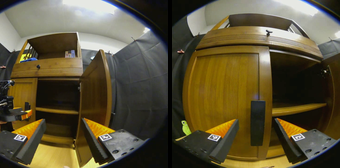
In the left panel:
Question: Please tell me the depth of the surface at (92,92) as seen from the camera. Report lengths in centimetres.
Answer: ~22.6 centimetres.

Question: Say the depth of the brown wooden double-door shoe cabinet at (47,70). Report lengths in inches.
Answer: ~16.7 inches.

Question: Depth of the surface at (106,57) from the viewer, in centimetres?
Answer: ~120.5 centimetres.

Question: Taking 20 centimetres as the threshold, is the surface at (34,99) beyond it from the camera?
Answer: Yes.

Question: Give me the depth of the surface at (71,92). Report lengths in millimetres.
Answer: ~773 millimetres.

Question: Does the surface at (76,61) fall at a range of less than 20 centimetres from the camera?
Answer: No.

